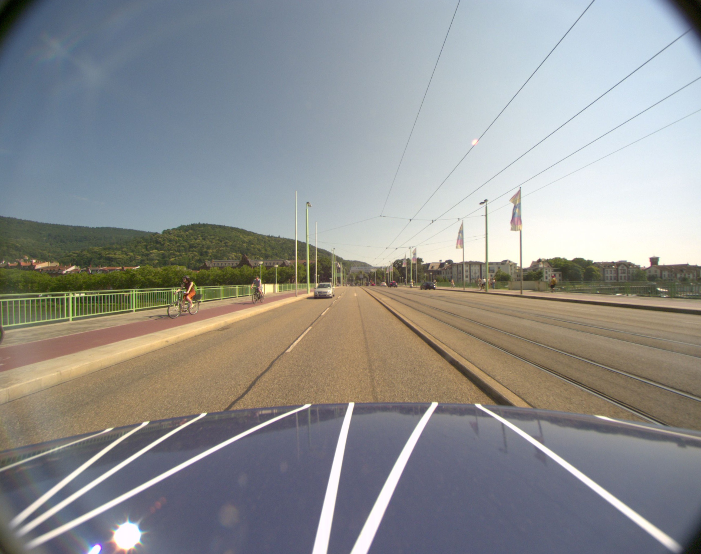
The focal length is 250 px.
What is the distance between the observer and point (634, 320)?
973 cm

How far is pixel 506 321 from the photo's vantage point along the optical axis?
908 cm

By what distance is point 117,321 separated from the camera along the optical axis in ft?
31.5

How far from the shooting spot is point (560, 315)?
10.8 m

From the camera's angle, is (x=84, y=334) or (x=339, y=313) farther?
(x=339, y=313)

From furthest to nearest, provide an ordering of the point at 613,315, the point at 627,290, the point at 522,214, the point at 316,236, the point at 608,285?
the point at 316,236, the point at 522,214, the point at 608,285, the point at 627,290, the point at 613,315

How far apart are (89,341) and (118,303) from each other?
4979 millimetres

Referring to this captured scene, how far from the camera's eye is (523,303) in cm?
1715

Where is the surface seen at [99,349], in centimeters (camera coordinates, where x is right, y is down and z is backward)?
(-593, 162, -577)

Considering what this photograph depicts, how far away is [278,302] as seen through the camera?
1809 cm

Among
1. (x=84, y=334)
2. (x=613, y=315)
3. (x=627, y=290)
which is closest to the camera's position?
(x=84, y=334)

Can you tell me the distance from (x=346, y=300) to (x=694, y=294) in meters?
21.7

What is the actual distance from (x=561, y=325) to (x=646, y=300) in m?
13.5

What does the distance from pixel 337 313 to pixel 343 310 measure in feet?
4.62

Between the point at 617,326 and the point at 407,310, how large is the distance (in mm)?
7407

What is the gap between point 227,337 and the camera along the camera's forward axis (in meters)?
7.65

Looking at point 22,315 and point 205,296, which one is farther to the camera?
point 205,296

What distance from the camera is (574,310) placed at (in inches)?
500

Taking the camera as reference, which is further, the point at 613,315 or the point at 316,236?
the point at 316,236

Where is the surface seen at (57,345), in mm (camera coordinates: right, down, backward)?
(-7249, 1616, -6066)

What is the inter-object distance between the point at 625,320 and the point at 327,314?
478 inches

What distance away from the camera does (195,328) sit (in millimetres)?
8263

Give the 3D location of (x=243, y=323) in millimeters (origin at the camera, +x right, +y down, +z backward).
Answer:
(-4580, 1830, -10392)
